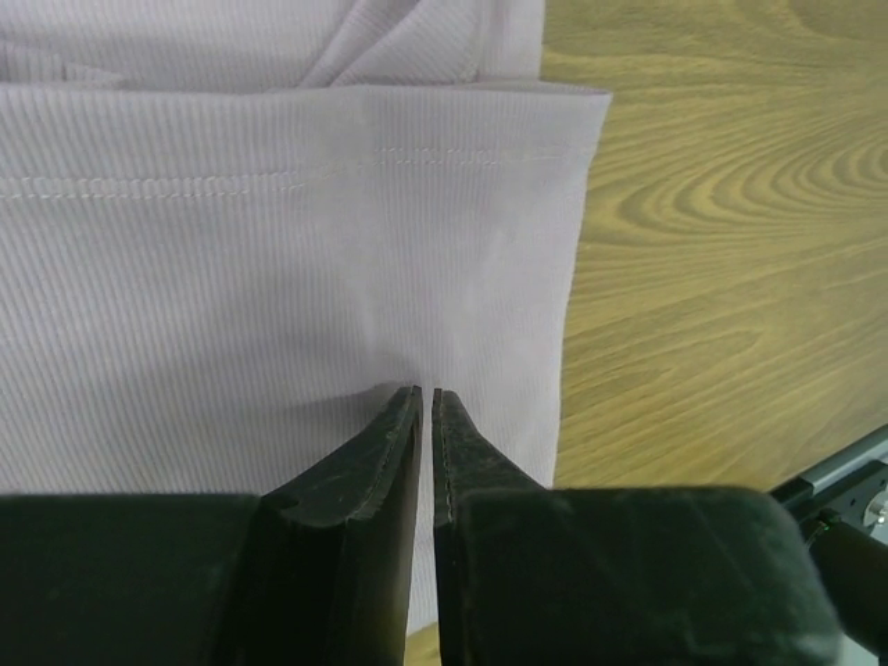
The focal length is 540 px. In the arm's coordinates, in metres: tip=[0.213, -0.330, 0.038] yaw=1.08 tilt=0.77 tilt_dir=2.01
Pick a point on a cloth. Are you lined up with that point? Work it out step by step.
Cloth: at (282, 211)
Where the gripper would land if lowered vertically: (417, 393)
Error right in the image ≈ -0.032 m
Error up in the image ≈ 0.051 m
Image right, in the arm's axes = (cos(yaw), sin(yaw)) = (cos(1.08), sin(1.08)) = (0.471, 0.882)
Image up, in the arm's axes = (-sin(yaw), cos(yaw)) = (-0.882, 0.471)
Move = error right × image right + error up × image up = -0.032 × (0.471, 0.882) + 0.051 × (-0.882, 0.471) = (-0.060, -0.004) m
Target = tip + move = (0.213, -0.330) + (-0.060, -0.004) = (0.153, -0.334) m
Length of the move = √((-0.060)² + (-0.004)²) = 0.060 m
Lined up (within 0.02 m)? 0.060 ≥ 0.02, so no
